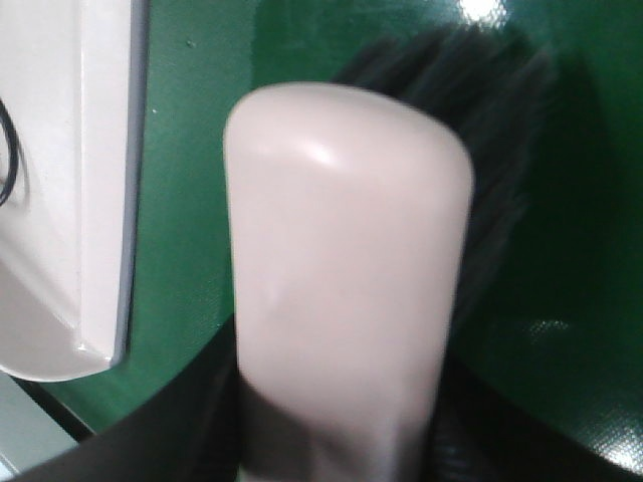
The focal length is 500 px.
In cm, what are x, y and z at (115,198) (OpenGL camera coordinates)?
(-7.7, 1.1, -18.8)

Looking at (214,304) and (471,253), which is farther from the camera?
(214,304)

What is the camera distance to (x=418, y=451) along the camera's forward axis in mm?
87

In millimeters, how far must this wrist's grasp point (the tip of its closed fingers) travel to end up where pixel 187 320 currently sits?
98

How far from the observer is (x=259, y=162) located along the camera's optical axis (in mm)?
74

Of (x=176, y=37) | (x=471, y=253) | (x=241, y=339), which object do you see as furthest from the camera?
(x=176, y=37)

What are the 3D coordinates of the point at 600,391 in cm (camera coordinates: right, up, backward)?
(6.8, -4.0, -12.2)

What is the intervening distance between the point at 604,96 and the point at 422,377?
0.067 meters

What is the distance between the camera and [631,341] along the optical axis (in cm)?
11.4

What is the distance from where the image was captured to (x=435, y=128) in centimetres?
7.3

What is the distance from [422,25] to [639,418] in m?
0.105

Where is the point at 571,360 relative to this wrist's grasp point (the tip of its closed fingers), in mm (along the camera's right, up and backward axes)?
(61, -3, -3)

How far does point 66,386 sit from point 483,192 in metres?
0.261

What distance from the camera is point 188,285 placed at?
0.193 meters

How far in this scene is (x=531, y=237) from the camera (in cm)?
11.6

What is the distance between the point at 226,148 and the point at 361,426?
5.2 centimetres

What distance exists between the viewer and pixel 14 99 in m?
0.204

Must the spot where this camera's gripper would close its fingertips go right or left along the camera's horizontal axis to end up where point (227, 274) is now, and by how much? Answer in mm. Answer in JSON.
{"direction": "left", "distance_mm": 34}

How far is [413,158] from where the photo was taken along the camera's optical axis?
0.068m

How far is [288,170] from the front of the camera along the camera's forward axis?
2.82 inches

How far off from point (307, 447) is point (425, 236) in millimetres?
48

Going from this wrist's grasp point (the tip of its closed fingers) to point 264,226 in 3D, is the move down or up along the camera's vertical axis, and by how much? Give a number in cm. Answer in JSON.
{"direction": "up", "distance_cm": 3.0}

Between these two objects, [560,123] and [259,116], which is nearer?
[259,116]

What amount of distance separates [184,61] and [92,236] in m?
0.088

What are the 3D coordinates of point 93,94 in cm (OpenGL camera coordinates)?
(-7.9, 4.6, -17.3)

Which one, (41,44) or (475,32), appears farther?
(41,44)

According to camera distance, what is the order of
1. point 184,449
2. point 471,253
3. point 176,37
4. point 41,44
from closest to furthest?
point 184,449
point 471,253
point 176,37
point 41,44
